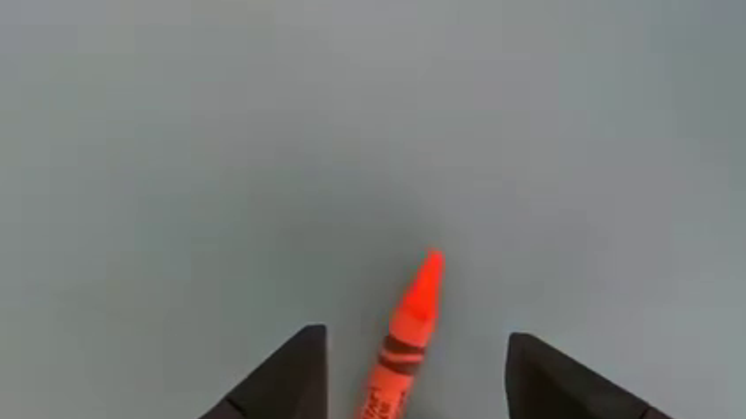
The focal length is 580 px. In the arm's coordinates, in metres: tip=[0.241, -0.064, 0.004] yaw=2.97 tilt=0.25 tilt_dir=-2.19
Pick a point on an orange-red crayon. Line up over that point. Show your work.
Orange-red crayon: at (414, 319)
Going straight down, the gripper lands at: (421, 350)
Gap right in the image ≈ -0.001 m
Gap up in the image ≈ 0.007 m
Image right, in the arm's axes = (cos(yaw), sin(yaw)) = (cos(2.97), sin(2.97)) = (-0.985, 0.171)
Image up, in the arm's axes = (-sin(yaw), cos(yaw)) = (-0.171, -0.985)
Move = gap right * image right + gap up * image up = -0.001 * (-0.985, 0.171) + 0.007 * (-0.171, -0.985) = (0.000, -0.007) m
Target = tip + move = (0.241, -0.064) + (0.000, -0.007) = (0.241, -0.071) m
Distance to move = sqrt(0.000^2 + (-0.007)^2) = 0.007 m
Already lined up (within 0.02 m)? 0.007 < 0.02, so yes
